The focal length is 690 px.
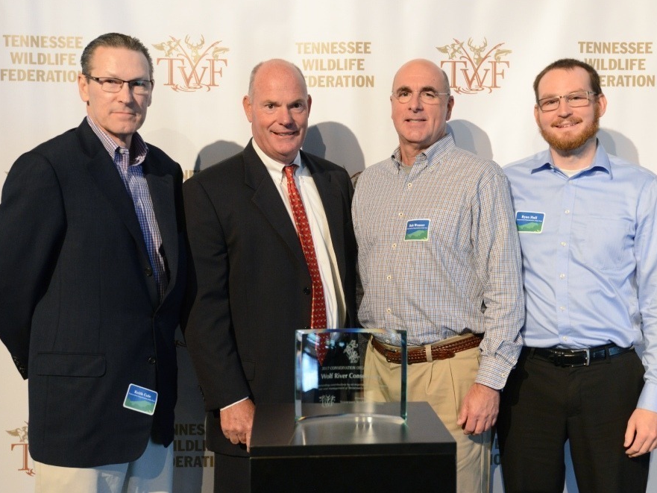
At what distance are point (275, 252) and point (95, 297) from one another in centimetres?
60

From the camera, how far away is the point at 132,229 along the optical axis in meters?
2.12

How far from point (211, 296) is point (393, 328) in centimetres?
62

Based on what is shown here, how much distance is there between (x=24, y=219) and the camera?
6.58 ft

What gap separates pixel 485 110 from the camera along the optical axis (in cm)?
299

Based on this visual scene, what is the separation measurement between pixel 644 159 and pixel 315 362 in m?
2.13

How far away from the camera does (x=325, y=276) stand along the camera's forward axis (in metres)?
2.41

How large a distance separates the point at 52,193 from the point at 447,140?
134 centimetres

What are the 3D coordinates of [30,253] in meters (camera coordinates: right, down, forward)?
(-0.87, 0.02, 2.02)

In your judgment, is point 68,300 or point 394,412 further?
point 68,300

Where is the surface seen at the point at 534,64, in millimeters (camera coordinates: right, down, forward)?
(882, -780, 2950)

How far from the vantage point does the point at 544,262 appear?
2370mm

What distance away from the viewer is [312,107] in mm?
3011

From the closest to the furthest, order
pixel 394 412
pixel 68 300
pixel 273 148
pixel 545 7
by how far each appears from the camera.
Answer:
pixel 394 412 < pixel 68 300 < pixel 273 148 < pixel 545 7

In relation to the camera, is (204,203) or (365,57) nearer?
(204,203)

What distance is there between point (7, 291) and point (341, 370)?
1.13 metres

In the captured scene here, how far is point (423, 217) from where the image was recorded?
235 centimetres

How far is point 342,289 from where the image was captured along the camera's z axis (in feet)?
7.97

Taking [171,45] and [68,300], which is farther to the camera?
[171,45]

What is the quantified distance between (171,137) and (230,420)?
1331mm

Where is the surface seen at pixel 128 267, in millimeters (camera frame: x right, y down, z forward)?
(-613, 64, 2118)

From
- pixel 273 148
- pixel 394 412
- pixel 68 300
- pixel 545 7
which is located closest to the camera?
pixel 394 412

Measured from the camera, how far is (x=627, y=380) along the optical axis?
229cm
